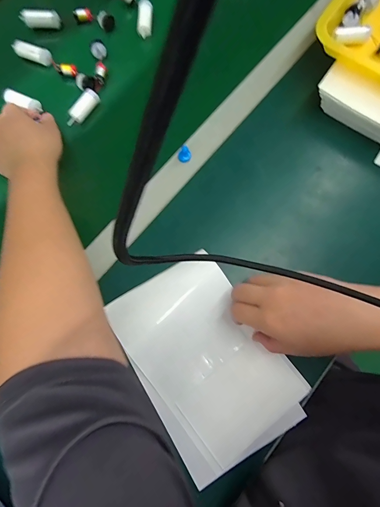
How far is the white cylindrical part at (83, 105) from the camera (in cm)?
44.0
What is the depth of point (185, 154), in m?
0.416
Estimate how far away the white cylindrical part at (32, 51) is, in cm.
46.1
